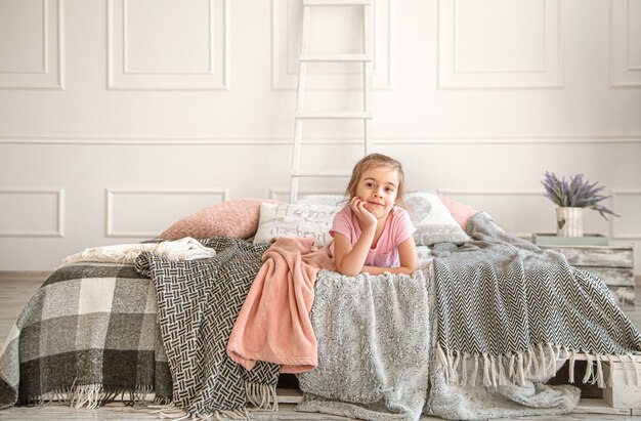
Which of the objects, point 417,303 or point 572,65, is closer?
point 417,303

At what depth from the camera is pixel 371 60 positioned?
3.59 m

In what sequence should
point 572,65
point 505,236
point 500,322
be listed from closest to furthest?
point 500,322
point 505,236
point 572,65

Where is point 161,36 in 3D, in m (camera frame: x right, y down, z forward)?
(-0.88, -0.96, 3.74)

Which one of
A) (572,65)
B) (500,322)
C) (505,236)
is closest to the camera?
(500,322)

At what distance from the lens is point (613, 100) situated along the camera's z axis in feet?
12.0

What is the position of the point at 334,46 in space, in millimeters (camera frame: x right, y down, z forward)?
(76, -899, 3719)

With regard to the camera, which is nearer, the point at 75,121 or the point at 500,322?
the point at 500,322

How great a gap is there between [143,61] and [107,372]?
2300mm

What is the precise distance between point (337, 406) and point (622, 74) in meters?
2.74

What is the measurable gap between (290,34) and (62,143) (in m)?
1.41

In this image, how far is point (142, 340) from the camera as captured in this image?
1.88 m

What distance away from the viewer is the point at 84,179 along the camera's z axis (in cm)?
381

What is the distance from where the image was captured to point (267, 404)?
181cm

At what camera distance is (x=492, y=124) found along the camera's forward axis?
3693mm

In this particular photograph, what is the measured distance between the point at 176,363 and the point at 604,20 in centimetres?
302

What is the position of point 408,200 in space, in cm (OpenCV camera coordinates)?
(39, -5, 305)

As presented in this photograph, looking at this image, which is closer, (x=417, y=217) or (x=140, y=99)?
(x=417, y=217)

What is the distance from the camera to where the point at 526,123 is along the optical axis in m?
3.68

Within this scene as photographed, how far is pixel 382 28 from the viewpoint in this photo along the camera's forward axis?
3.71 m

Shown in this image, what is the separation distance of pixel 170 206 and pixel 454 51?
178cm

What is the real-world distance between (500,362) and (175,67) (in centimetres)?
261

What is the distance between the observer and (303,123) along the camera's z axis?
3738 millimetres
